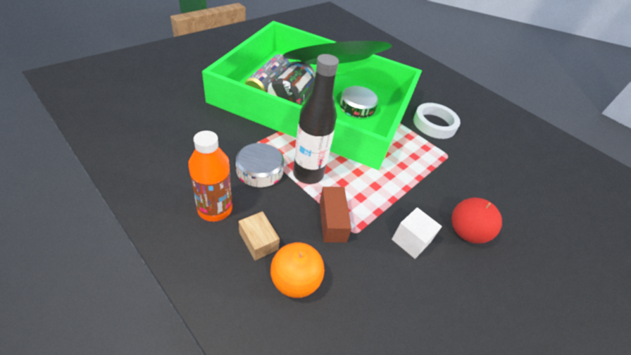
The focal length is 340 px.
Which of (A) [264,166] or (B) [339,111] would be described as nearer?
(A) [264,166]

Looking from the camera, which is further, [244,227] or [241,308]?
[244,227]

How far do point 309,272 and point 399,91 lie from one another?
0.59 meters

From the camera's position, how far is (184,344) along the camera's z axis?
1.09 m

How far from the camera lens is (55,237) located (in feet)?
4.18

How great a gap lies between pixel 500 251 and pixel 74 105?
33.38 inches

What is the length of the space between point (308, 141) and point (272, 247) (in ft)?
0.58

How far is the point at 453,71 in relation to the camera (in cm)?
99.9

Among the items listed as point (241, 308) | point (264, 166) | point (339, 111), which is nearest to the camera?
point (241, 308)

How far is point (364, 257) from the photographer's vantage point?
0.54m

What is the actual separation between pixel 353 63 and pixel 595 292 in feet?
2.20

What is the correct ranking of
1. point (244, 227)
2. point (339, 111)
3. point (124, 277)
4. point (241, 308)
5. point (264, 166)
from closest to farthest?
point (241, 308) → point (244, 227) → point (264, 166) → point (339, 111) → point (124, 277)

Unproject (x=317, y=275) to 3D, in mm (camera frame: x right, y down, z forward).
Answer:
(3, 129, 451)

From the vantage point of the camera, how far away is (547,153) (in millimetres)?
790

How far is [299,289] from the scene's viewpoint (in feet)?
1.45

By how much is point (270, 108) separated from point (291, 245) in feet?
1.05

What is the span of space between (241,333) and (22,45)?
8.275 feet

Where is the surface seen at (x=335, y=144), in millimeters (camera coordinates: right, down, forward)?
(40, -66, 676)

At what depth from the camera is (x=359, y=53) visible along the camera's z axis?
67.4 centimetres

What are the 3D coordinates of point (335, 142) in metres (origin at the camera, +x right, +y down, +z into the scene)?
(0.039, -0.068, 0.674)

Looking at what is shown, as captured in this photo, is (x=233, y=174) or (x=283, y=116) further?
(x=283, y=116)

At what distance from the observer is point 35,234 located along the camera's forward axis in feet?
4.16

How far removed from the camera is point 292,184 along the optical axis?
62.2 cm
